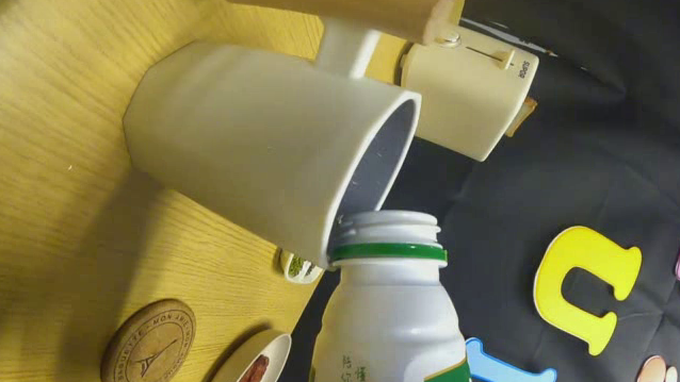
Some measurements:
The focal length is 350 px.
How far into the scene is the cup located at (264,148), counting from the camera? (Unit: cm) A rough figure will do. 10
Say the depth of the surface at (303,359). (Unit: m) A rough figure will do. 0.68
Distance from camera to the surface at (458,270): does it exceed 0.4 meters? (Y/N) Y
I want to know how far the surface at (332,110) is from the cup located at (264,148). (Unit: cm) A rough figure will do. 2
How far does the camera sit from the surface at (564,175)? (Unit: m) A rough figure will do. 0.76
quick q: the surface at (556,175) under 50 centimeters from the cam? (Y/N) N
